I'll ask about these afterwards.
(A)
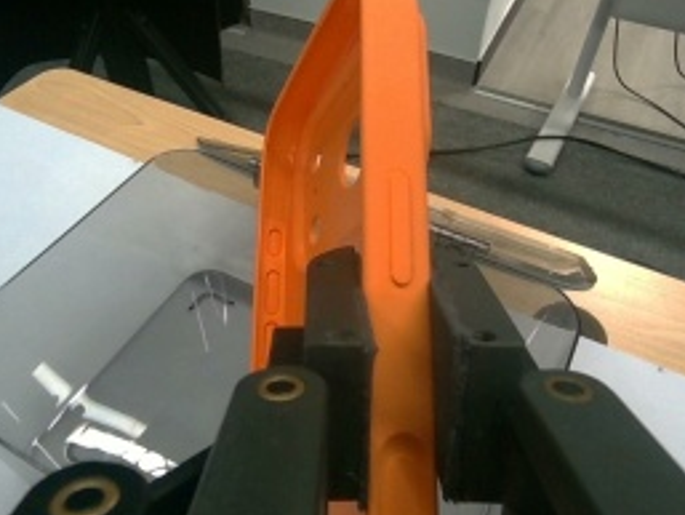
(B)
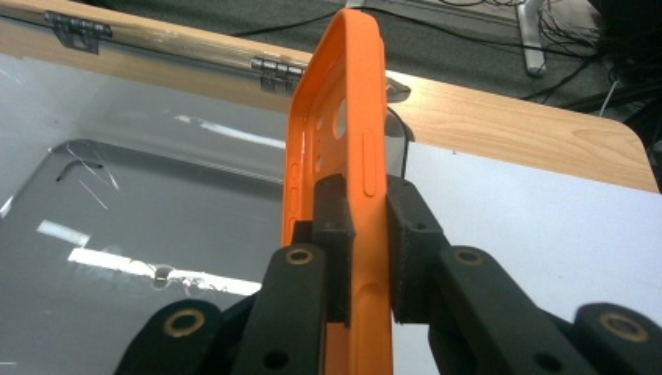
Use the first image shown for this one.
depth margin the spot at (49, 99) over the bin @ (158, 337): 21.0 cm
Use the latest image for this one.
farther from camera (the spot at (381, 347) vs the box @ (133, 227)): the box @ (133, 227)
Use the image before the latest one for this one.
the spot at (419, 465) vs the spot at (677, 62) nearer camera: the spot at (419, 465)
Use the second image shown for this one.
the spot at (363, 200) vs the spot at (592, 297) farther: the spot at (592, 297)
